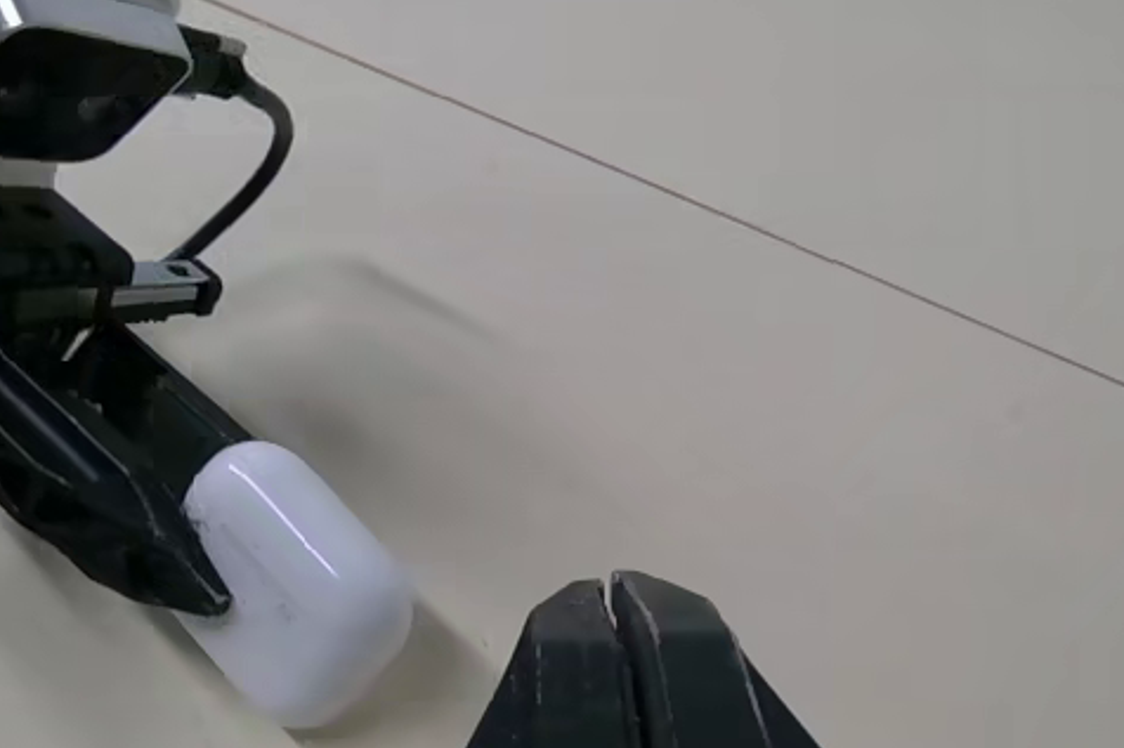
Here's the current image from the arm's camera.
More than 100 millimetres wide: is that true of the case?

No

